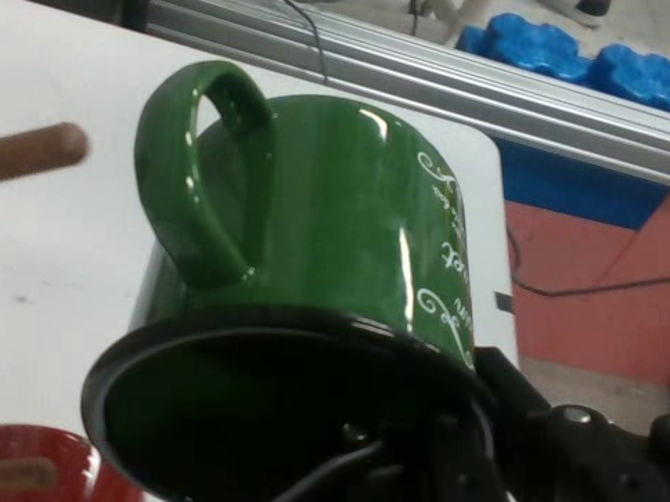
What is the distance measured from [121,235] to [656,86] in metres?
0.81

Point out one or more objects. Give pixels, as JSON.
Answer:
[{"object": "green mug", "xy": [341, 228]}]

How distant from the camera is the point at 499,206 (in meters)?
0.71

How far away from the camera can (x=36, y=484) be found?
27.1cm

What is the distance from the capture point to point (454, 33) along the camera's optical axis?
5.748 feet

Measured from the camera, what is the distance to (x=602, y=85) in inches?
43.45

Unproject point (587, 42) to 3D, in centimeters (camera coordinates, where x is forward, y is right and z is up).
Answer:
(255.3, 76.5, 63.5)

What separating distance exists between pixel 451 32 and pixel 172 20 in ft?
3.25

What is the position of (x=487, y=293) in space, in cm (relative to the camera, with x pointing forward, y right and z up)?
(63.6, 11.6, -3.3)

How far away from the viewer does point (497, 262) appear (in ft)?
2.18

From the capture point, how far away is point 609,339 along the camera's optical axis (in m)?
1.49

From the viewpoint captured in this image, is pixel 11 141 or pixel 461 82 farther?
pixel 461 82

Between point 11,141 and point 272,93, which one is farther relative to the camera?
point 272,93

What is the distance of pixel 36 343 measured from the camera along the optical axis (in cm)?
50.0

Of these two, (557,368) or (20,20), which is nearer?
(20,20)

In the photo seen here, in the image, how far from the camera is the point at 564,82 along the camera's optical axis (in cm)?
107.0

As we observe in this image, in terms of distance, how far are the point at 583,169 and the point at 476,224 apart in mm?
487

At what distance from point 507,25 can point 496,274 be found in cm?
54.0
